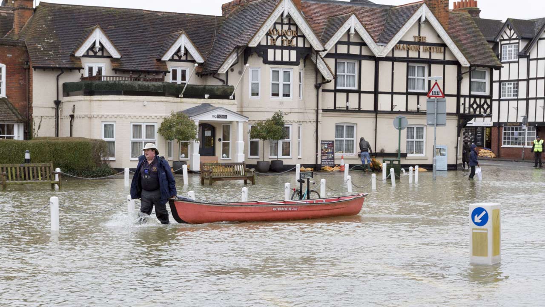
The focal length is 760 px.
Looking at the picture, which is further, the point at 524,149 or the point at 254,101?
the point at 524,149

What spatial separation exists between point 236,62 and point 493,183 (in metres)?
14.2

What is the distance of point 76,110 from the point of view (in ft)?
116

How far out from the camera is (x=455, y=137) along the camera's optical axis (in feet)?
143

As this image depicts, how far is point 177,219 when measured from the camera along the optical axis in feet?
55.2

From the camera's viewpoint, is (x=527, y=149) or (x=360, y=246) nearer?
(x=360, y=246)

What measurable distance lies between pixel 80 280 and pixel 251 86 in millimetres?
27947

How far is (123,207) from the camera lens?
2036 centimetres

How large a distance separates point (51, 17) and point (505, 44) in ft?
121

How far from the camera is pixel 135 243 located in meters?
14.5

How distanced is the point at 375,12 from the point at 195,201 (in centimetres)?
2969

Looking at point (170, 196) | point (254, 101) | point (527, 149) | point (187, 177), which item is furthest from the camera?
point (527, 149)

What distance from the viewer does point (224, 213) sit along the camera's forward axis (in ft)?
56.7

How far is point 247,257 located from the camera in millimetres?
13094

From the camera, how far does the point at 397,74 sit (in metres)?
42.1

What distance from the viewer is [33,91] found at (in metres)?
36.3

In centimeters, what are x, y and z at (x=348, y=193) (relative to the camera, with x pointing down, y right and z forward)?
(133, 253, 2533)

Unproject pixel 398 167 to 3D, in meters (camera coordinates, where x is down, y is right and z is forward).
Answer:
(0.59, 5.38, 32.34)

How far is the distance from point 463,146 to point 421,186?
643 inches

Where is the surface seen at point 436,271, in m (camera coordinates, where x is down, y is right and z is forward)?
(1.86, 2.58, 11.94)

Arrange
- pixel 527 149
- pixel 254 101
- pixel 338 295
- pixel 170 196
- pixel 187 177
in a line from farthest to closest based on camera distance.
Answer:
pixel 527 149
pixel 254 101
pixel 187 177
pixel 170 196
pixel 338 295

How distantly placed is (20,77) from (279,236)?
25207mm

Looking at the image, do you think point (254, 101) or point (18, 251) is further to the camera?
point (254, 101)
